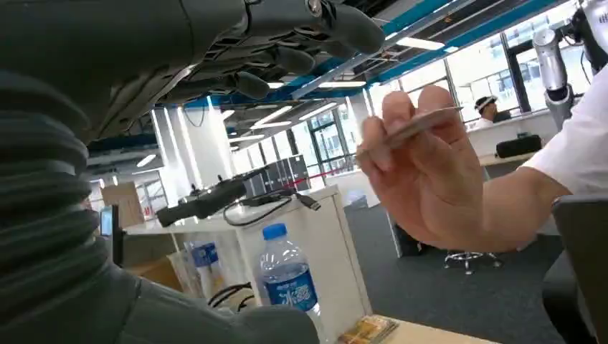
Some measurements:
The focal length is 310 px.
Operator: Estimate how far from the lens the point at (186, 276) is.
A: 93.7 cm
B: 61.3 cm
Robot: A
Operator: What's the camera's distance to the point at (297, 207)?
A: 48.6 cm
B: 26.7 cm
C: 14.7 cm
D: 88.5 cm
Robot: A
Operator: distance the point at (186, 276) and the point at (297, 207)
A: 34.1 cm
B: 117.3 cm
C: 63.3 cm
D: 217.6 cm
Robot: C
